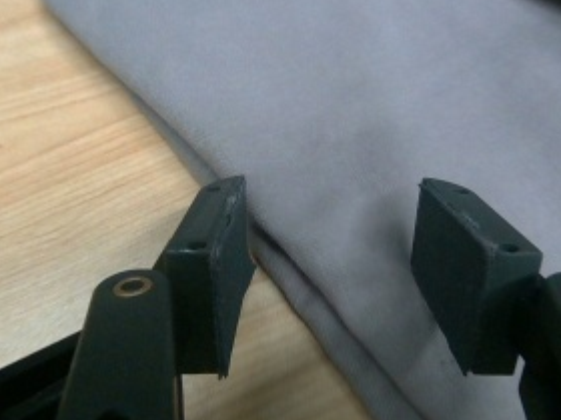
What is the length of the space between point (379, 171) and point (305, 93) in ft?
0.111

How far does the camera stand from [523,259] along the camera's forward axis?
0.067 metres

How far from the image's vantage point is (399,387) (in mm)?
85

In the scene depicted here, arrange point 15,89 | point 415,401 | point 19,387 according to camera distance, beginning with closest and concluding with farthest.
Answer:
1. point 19,387
2. point 415,401
3. point 15,89

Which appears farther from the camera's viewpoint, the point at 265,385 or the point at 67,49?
the point at 67,49

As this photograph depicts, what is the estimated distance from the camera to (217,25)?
0.144 meters

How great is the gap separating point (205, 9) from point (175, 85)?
0.136 feet

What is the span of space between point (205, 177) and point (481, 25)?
12.0 centimetres

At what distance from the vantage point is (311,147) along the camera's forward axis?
0.115 m

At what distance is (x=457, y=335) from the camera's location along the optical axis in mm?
78

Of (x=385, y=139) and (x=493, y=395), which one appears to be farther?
(x=385, y=139)

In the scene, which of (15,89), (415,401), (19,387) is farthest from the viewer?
(15,89)

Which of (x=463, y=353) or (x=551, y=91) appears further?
(x=551, y=91)

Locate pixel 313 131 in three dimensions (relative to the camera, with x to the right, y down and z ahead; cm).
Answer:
(0.9, -2.2, 11.8)

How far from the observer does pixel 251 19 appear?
0.147 meters

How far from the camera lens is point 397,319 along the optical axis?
91mm

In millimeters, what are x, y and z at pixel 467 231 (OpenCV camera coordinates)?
(32, 4, 74)

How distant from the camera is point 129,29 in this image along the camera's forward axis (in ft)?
0.476

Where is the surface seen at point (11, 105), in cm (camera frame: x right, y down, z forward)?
(-8.2, -3.2, 13.3)

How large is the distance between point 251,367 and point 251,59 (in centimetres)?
9.0

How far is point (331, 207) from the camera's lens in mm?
104

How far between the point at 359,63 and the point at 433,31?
0.119 ft

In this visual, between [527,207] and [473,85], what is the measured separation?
0.048 metres
